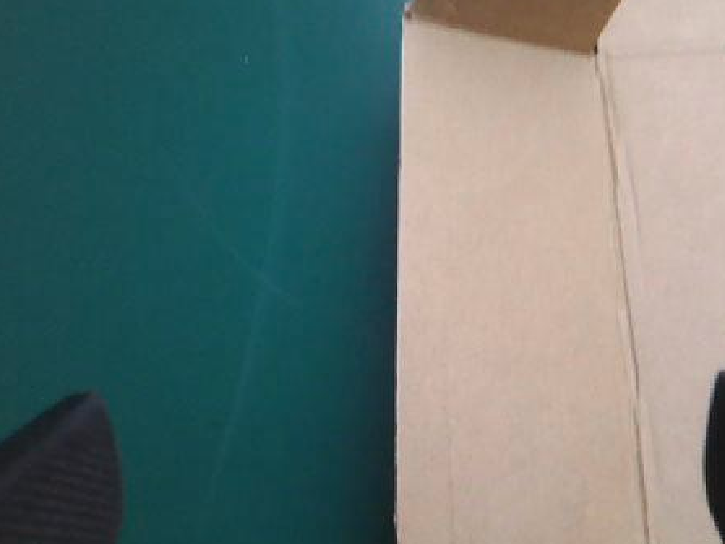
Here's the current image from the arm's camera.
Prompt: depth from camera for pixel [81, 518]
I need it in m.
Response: Around 0.111m

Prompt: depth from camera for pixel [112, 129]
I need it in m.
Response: Around 0.410m

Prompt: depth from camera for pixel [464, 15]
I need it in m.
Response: Around 0.358m

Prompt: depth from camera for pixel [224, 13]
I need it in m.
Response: Around 0.425m

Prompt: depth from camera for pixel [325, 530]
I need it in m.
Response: Around 0.331m

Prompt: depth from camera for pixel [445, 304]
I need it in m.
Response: Around 0.320m

